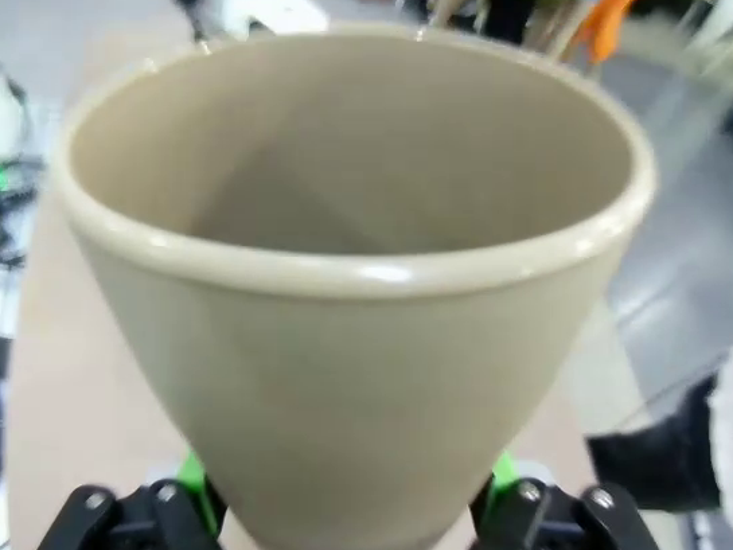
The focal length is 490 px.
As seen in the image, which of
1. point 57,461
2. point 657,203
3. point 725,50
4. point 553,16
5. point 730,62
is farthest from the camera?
point 730,62

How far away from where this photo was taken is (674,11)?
3919 mm

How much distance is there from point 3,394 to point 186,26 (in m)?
0.668

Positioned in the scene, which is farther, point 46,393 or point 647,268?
point 647,268

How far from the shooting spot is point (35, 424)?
0.368 meters

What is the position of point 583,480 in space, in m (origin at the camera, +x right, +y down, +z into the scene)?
(0.238, 0.223, 0.462)

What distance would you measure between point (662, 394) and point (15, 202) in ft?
6.673

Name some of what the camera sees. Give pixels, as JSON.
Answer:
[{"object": "cup", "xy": [355, 324]}]

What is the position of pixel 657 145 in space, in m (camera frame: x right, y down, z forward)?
(1.763, -0.773, 2.510)

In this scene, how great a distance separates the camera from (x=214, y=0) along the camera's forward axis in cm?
35.0

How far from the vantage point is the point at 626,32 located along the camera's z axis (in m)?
3.510

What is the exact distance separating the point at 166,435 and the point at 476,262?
0.427 metres

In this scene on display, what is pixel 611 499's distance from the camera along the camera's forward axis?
0.087 m

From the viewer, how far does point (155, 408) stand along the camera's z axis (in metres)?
0.410

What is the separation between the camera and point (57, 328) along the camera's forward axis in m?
0.422

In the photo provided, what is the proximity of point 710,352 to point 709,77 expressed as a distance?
3.522 m

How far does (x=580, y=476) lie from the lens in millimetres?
464

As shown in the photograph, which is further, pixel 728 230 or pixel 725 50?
pixel 725 50
